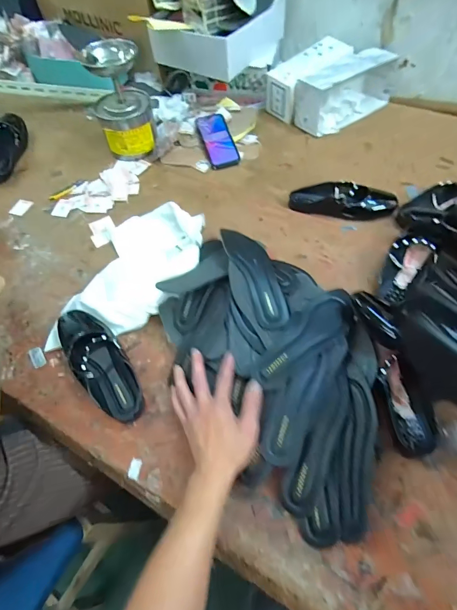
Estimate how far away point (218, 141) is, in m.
0.888
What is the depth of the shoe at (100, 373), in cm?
56.6
